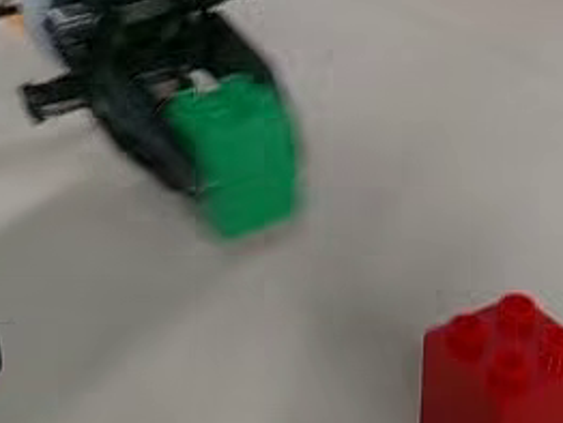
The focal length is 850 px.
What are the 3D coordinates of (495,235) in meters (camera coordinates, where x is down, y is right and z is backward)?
(0.009, 0.079, -0.316)

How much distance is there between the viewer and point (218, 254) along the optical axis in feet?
1.034

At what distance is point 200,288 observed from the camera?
297mm

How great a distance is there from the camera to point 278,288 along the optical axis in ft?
0.967

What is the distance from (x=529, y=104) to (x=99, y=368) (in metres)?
0.251

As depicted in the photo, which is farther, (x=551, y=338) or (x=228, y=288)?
(x=228, y=288)

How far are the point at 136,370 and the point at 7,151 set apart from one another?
178 millimetres

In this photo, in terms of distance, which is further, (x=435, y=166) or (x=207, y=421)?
(x=435, y=166)

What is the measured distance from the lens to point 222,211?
29.6 centimetres

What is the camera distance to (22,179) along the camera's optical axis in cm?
37.4

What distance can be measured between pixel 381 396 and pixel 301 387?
0.024 metres

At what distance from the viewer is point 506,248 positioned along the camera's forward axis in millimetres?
309

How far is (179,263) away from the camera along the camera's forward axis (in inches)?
12.25

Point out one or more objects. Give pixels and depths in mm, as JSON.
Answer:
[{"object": "red cube", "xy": [499, 398], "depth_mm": 194}]

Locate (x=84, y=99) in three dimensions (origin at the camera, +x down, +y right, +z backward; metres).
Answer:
(-0.041, -0.073, -0.316)

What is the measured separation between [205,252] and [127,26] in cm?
8.5

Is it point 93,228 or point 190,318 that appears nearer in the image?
point 190,318

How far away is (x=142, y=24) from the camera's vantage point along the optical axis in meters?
0.305
